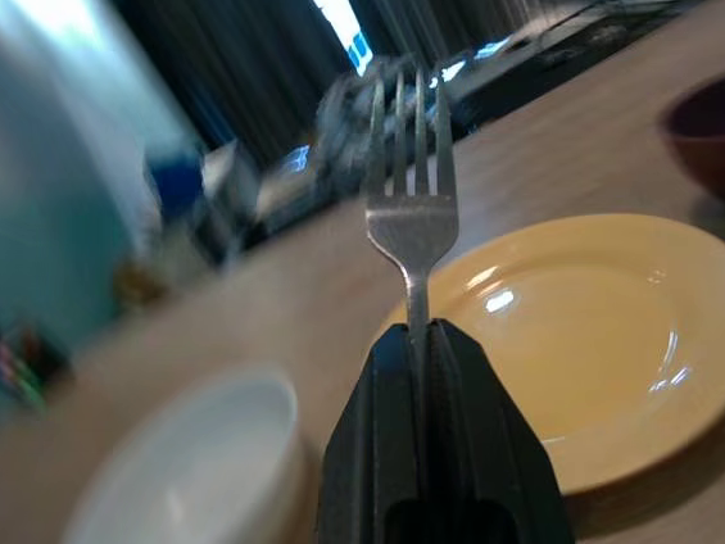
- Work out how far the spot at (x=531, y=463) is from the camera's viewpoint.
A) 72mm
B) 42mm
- A)
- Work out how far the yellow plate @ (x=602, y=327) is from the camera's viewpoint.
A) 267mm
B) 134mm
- A)
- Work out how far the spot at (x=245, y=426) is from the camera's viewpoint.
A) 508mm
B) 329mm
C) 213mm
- B)
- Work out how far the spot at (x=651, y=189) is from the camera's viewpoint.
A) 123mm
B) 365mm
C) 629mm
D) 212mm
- B)
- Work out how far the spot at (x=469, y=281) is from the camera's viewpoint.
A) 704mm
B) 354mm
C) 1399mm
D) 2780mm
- B)
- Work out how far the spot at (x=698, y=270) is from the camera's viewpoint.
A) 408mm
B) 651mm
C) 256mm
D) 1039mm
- C)
